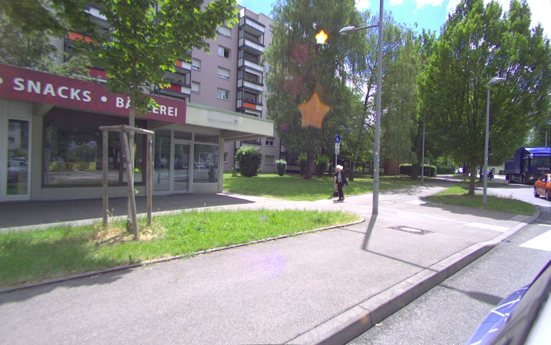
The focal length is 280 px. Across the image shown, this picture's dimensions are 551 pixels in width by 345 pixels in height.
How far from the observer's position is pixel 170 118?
9.56 metres

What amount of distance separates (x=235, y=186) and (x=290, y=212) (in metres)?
9.09

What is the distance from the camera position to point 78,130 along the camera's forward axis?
15209 mm

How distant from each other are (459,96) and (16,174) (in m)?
19.9

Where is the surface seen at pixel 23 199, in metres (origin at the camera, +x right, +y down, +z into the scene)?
(-7.90, 0.93, 9.07)

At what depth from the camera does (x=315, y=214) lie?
25.6 feet

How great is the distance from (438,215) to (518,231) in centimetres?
212

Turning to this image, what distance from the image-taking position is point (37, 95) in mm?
7098

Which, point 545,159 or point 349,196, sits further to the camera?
point 545,159

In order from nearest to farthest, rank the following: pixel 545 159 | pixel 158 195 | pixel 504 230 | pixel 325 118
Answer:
1. pixel 504 230
2. pixel 158 195
3. pixel 325 118
4. pixel 545 159

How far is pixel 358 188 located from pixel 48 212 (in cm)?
1497

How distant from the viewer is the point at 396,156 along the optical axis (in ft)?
74.9

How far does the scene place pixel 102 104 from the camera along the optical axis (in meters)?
8.11

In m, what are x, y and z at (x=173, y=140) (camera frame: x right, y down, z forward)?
(-4.36, -1.22, 12.61)

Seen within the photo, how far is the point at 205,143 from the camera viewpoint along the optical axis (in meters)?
13.8

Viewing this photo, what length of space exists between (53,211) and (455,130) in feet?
54.4

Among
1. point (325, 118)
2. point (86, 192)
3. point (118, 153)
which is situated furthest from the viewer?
point (325, 118)

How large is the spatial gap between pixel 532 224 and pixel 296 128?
18333 millimetres

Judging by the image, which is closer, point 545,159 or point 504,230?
point 504,230

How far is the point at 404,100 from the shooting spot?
79.0 ft

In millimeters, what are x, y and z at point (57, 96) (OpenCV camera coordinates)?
(-5545, -1807, 7384)

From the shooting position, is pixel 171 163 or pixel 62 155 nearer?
pixel 171 163

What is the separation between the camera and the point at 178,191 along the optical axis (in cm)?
1281
